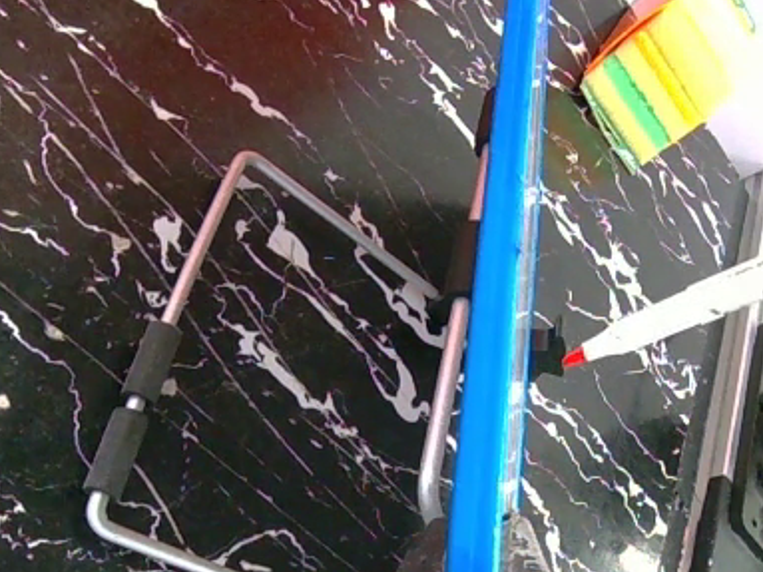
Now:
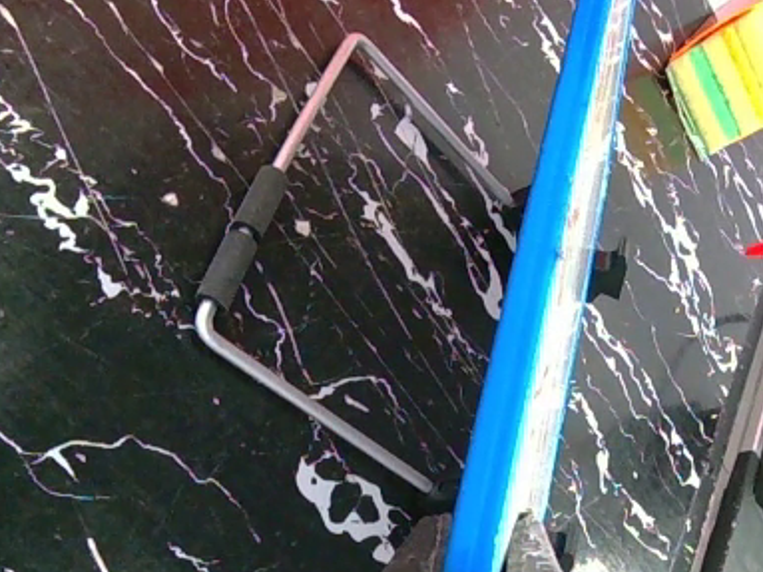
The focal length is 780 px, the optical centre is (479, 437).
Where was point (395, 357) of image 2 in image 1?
[296, 501]
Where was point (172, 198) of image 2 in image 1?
[2, 400]
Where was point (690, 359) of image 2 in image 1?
[643, 398]
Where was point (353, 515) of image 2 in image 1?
out of view
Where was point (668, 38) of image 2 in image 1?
[580, 49]
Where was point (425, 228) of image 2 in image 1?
[316, 344]
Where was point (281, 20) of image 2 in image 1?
[115, 157]
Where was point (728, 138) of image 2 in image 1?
[657, 146]
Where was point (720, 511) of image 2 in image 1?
[695, 547]
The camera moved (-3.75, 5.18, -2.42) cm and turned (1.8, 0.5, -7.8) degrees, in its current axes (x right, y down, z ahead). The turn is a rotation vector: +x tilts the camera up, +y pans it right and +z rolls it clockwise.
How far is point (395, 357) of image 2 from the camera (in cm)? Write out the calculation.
In image 1: (296, 501)
Lens distortion: small
Corrected for the turn = (296, 501) rotated by (-1.8, -0.5, 7.8) degrees = (280, 500)
Shift in y = 500 − 357 = 143 px
Pixels from centre = 500 − 437 = 63 px
Depth = (focal length × move down − pixels from centre × move ahead) / shift = (780 × 5.18 − 63 × (-2.42)) / 143 = (4040.4 − (-152.46)) / 143 = 4192.86 / 143 = 29.3 cm
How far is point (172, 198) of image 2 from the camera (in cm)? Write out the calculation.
In image 1: (2, 400)
Lens distortion: small
Corrected for the turn = (2, 400) rotated by (-1.8, -0.5, 7.8) degrees = (2, 359)
Shift in x = 2 − 172 = -170 px
Pixels from centre = 2 − 479 = -477 px
Depth = (focal length × move right − pixels from centre × move ahead) / shift = (780 × (-3.75) − (-477) × (-2.42)) / (-170) = (-2925 − 1154.34) / (-170) = -4079.34 / (-170) = 24.0 cm
